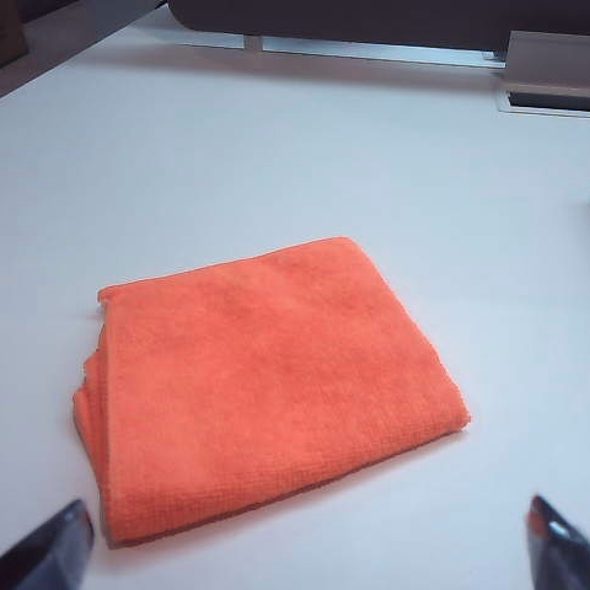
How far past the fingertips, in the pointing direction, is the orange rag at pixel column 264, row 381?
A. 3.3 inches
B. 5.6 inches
B.
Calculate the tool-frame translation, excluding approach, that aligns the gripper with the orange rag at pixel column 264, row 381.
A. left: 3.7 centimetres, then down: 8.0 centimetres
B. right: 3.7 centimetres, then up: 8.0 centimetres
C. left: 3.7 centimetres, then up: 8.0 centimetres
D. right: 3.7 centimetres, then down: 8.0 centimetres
A.
